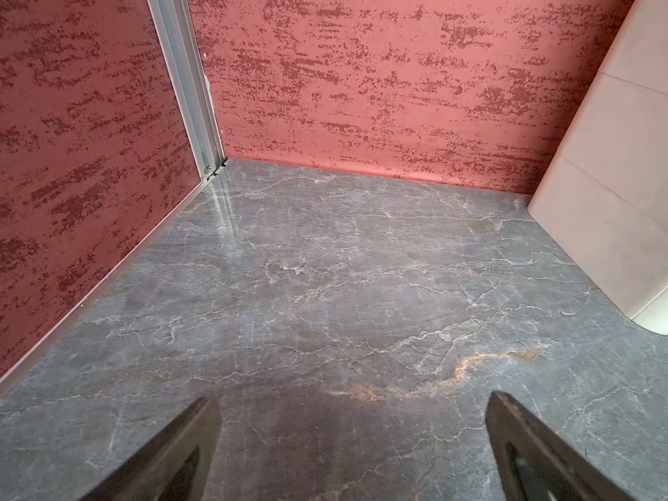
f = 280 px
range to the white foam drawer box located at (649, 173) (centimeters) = 21.8
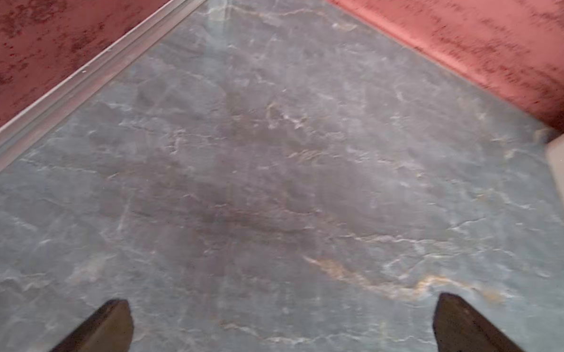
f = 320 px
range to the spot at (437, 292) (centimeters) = 26.6
